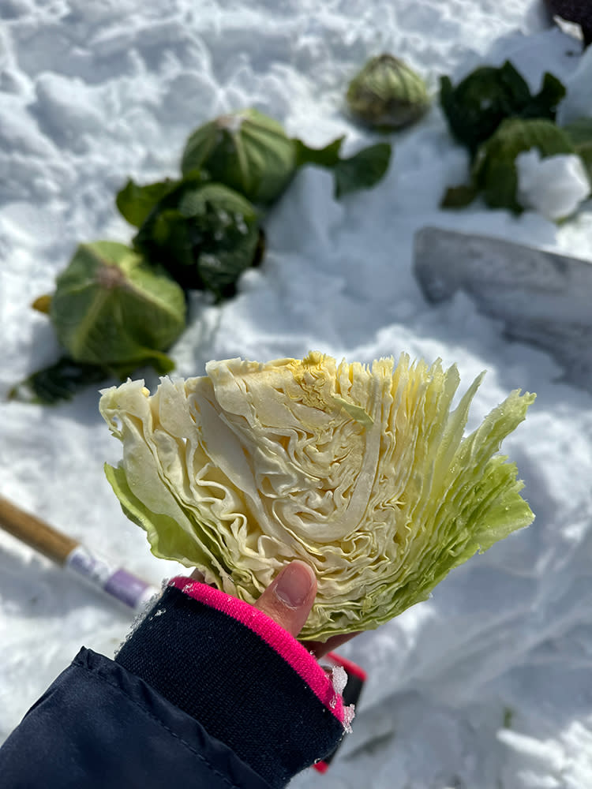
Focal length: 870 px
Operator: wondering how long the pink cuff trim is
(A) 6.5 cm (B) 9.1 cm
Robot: B
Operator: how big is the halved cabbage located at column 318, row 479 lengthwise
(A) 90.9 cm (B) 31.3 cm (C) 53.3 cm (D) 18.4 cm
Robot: D
